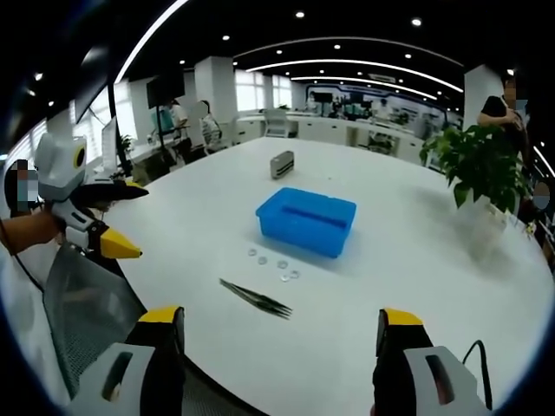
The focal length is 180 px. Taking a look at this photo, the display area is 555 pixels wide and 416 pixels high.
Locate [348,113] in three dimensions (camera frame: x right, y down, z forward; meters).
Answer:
(2.056, -3.225, 4.535)

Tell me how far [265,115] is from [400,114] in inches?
154.26

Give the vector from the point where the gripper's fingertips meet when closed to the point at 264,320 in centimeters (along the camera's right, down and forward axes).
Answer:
(-2.3, 6.8, 9.1)

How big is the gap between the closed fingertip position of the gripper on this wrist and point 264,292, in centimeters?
13.6

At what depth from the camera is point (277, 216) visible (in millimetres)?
399

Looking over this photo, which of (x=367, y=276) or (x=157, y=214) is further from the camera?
(x=157, y=214)

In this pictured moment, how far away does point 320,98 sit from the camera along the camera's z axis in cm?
465.5

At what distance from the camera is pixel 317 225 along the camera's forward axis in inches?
14.56

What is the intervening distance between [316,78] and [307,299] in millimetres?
7011

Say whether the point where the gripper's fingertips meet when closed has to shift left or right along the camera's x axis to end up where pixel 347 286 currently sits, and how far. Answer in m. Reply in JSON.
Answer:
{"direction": "right", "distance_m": 0.099}

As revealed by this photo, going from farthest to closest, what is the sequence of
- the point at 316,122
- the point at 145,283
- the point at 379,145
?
the point at 379,145
the point at 316,122
the point at 145,283

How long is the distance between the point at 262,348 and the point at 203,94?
4611 mm

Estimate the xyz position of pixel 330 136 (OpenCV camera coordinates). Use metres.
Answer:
(0.761, -1.262, 2.439)

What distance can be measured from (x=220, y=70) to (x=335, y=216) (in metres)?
4.524

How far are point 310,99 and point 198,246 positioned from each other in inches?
241.05

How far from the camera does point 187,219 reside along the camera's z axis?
0.408 m

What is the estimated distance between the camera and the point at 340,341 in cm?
18.5

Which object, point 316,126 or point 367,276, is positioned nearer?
point 367,276

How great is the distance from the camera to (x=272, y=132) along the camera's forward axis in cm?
292.7

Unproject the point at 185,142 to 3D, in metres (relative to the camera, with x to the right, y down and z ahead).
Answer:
(-1.255, -1.053, 2.051)

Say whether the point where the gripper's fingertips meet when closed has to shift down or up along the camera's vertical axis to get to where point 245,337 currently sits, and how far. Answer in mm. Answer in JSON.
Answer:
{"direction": "down", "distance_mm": 84}

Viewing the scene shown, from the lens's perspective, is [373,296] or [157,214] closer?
[373,296]

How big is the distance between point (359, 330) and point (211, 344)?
19.2 cm

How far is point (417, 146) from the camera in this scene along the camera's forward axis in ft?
5.891

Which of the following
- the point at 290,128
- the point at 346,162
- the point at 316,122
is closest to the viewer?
the point at 346,162

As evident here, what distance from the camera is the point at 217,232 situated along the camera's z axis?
367 millimetres

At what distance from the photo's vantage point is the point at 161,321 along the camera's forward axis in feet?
0.255
